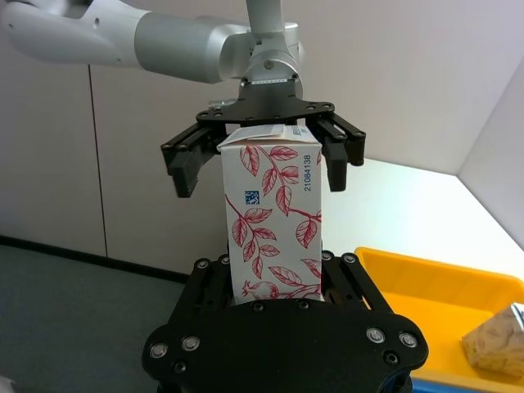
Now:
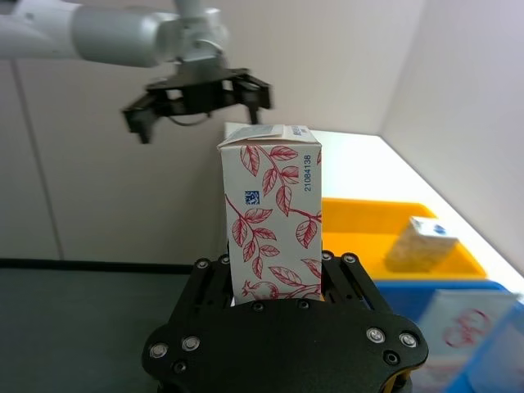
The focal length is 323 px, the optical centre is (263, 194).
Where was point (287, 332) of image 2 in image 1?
on the gripper
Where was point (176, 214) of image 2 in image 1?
[222, 230]
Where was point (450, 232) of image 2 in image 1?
out of view
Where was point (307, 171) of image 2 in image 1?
moved
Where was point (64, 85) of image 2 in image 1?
[131, 90]
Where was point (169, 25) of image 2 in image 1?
[239, 39]
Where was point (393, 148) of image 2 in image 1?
[474, 193]
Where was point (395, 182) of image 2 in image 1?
[476, 236]
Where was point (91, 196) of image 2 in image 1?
[142, 201]
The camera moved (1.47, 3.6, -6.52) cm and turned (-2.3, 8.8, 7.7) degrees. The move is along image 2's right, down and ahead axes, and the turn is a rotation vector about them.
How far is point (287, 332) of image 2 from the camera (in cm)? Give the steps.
Same point in image 1: it moves with the camera, so can't triangulate
Depth by eye ≈ 11.0 cm
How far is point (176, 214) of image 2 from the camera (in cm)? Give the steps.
Same point in image 1: (222, 230)
Lens distortion: small
Without the rotation = (222, 230) rotated by (2.3, -8.8, -7.7) degrees = (175, 227)
Shift in y = 227 - 214 = 13 px
Pixels from centre = 227 - 194 = 33 px
Depth = (focal length · move down - pixels from centre · move ahead) / shift = (323 · 3.6 - 33 · (-6.52)) / 13 = (1162.8 - (-215.16)) / 13 = 1377.96 / 13 = 106.0 cm
